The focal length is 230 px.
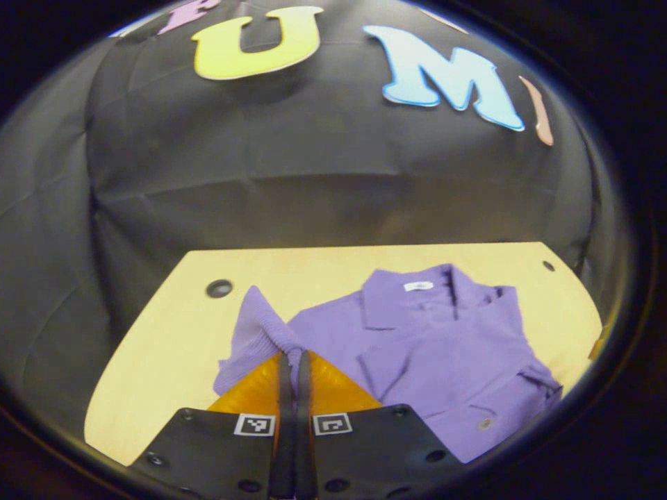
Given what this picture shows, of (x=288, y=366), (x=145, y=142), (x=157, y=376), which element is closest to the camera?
(x=288, y=366)

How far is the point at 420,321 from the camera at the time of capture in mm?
306

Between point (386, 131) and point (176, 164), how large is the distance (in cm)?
50.8

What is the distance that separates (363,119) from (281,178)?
0.782ft

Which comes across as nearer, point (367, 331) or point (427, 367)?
point (427, 367)

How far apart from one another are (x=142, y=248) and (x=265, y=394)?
757mm

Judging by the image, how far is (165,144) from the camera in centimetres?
39.2

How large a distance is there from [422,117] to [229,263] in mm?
571

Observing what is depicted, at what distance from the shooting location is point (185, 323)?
29.8 cm

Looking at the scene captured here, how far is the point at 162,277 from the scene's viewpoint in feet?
1.953

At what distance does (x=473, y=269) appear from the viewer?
17.31 inches

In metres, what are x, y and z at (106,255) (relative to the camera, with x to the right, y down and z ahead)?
(-0.851, 0.016, 0.514)

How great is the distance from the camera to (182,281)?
39.6 centimetres

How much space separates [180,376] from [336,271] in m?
0.350

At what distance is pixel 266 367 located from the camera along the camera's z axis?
10.8 cm

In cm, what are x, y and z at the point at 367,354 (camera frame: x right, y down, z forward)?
(5.1, 15.3, 26.0)

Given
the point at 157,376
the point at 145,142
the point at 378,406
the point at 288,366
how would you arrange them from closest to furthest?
1. the point at 378,406
2. the point at 288,366
3. the point at 157,376
4. the point at 145,142

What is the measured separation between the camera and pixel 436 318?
31.2 cm

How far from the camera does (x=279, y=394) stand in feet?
0.268

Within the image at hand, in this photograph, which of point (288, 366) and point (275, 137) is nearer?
point (288, 366)

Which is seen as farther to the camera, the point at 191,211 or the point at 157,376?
the point at 191,211

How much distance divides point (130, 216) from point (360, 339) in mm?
749

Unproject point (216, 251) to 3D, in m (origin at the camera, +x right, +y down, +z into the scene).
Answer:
(-0.298, 0.001, 0.512)
